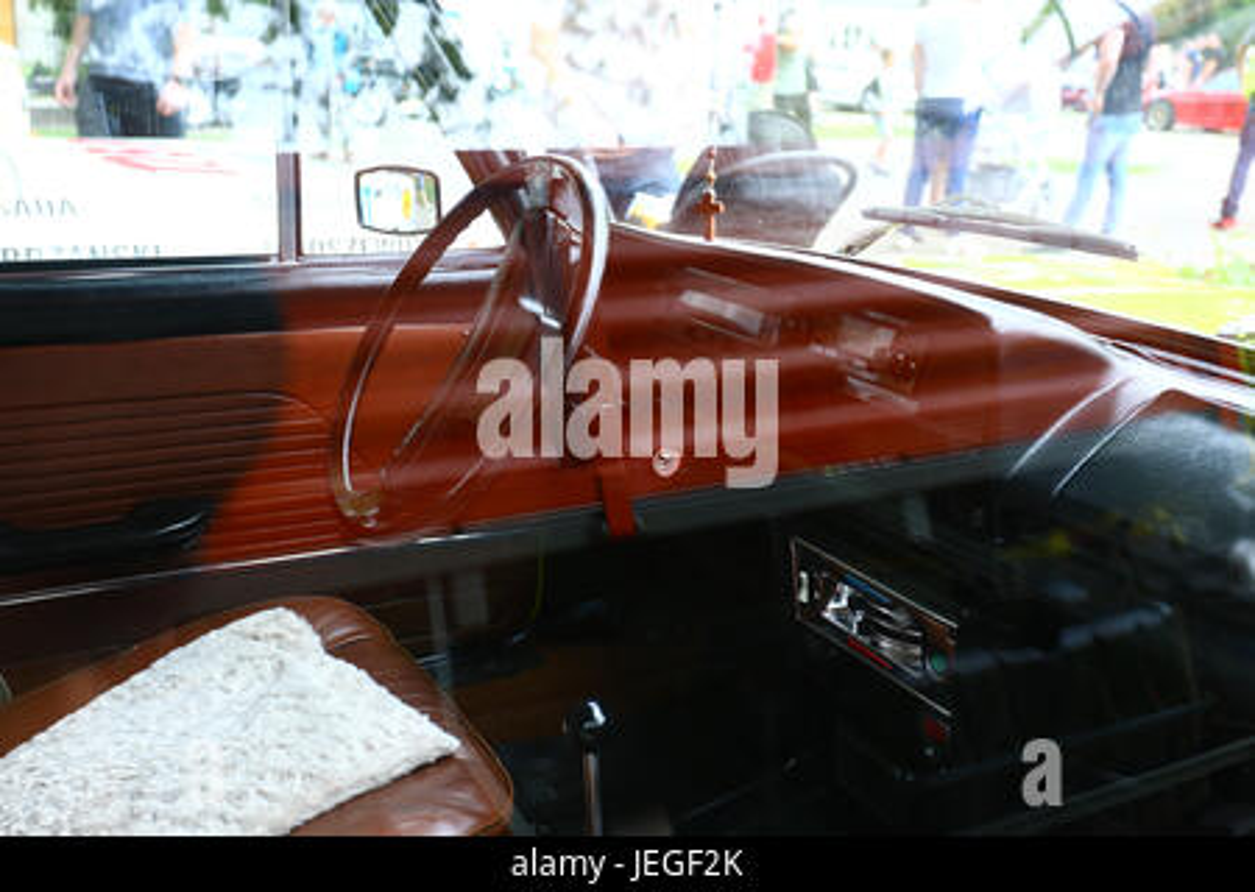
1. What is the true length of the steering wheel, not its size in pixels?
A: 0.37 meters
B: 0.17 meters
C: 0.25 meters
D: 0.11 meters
A
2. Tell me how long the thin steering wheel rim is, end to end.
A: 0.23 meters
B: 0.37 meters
B
